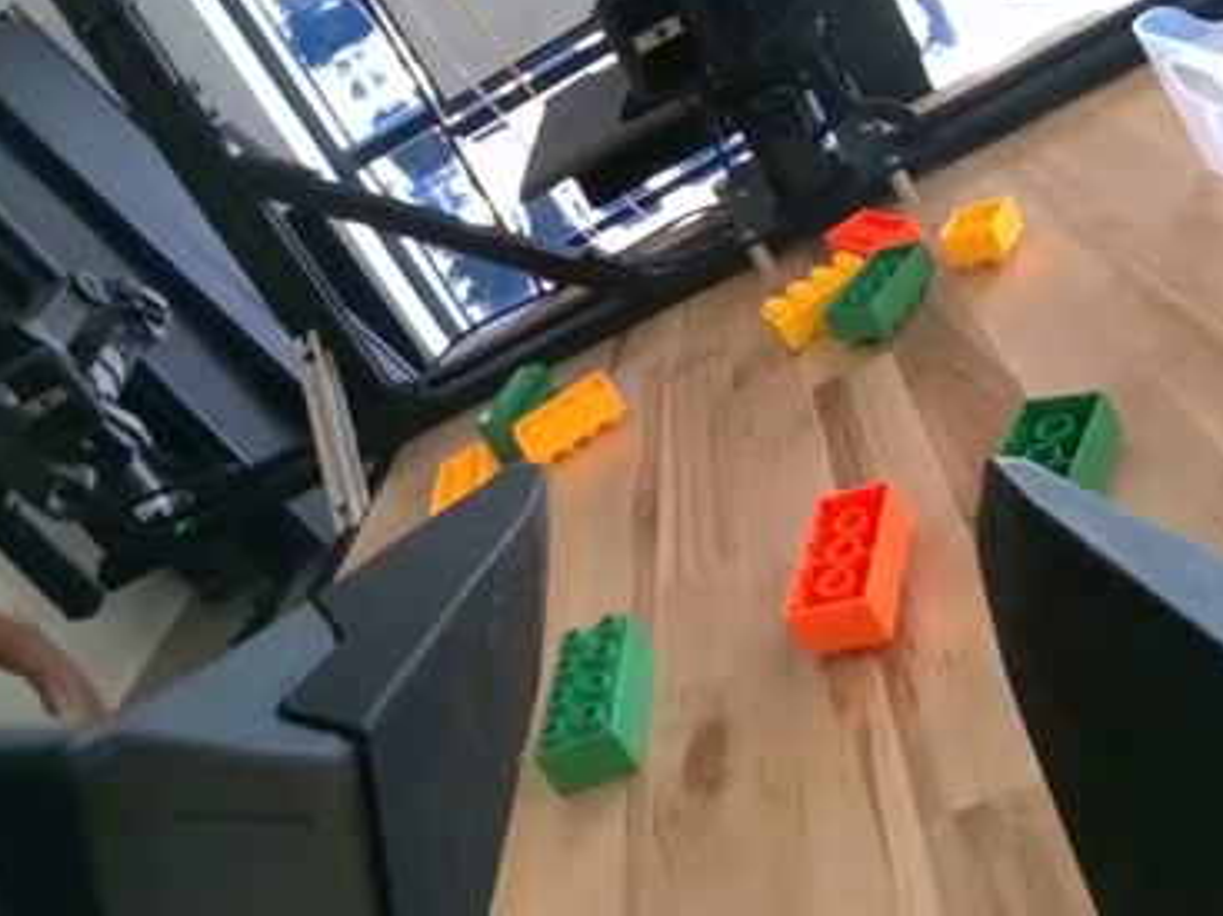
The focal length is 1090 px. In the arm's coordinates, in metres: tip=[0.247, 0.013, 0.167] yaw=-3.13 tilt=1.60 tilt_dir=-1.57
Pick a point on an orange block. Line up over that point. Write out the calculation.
Orange block: pixel (841, 597)
Where the gripper would land: below the picture
Error right in the picture ~ -0.033 m
Error up in the picture ~ 0.216 m
Picture right, in the arm's axes = (cos(yaw), sin(yaw)) = (cos(-3.13), sin(-3.13)) = (-1.000, -0.012)
Picture up, in the arm's axes = (-sin(yaw), cos(yaw)) = (0.012, -1.000)
Move = error right * picture right + error up * picture up = -0.033 * (-1.000, -0.012) + 0.216 * (0.012, -1.000) = (0.036, -0.216) m
New position = tip + move = (0.247, 0.013) + (0.036, -0.216) = (0.283, -0.203) m
Distance to move = sqrt(0.036**2 + (-0.216)**2) = 0.219 m
Lined up already (within 0.02 m)? 0.219 >= 0.02, so no
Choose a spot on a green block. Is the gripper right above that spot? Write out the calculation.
Green block: pixel (591, 751)
Where the gripper would land: below the picture
Error right in the picture ~ -0.134 m
Error up in the picture ~ 0.206 m
Picture right, in the arm's axes = (cos(yaw), sin(yaw)) = (cos(-3.13), sin(-3.13)) = (-1.000, -0.012)
Picture up, in the arm's axes = (-sin(yaw), cos(yaw)) = (0.012, -1.000)
Move = error right * picture right + error up * picture up = -0.134 * (-1.000, -0.012) + 0.206 * (0.012, -1.000) = (0.136, -0.204) m
New position = tip + move = (0.247, 0.013) + (0.136, -0.204) = (0.383, -0.191) m
Distance to move = sqrt(0.136**2 + (-0.204)**2) = 0.245 m
Lined up (within 0.02 m)? 0.245 >= 0.02, so no
